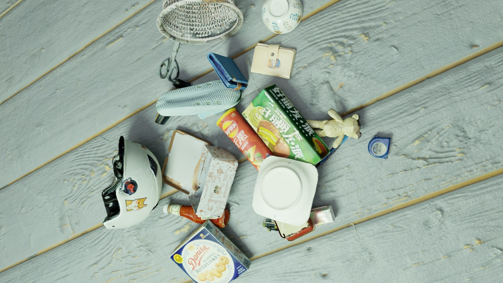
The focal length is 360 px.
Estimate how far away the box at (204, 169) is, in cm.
106.2
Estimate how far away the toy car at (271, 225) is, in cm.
100.9
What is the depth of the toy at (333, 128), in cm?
95.7
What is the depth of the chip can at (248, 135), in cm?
101.9
